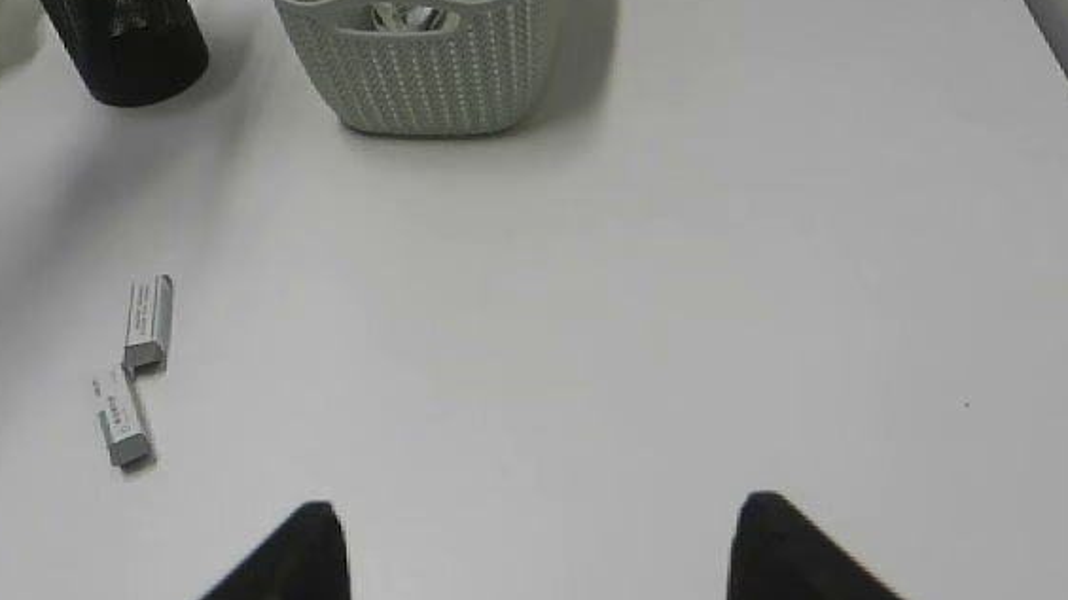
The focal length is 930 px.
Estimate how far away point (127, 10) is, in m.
0.543
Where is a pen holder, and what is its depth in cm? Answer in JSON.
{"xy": [120, 12], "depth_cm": 54.2}
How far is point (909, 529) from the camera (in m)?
0.360
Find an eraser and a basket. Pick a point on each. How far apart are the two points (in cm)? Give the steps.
Eraser: pixel (150, 317), depth ~ 44.9 cm
Basket: pixel (468, 78), depth ~ 48.9 cm
Difference in the image plane ~ 19.7 cm
Depth difference = 48.9 - 44.9 = 4.0 cm
Total distance = sqrt(difference in the image plane**2 + depth difference**2) = sqrt(19.7**2 + 4.0**2) = 20.1 cm
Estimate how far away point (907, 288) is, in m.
0.434
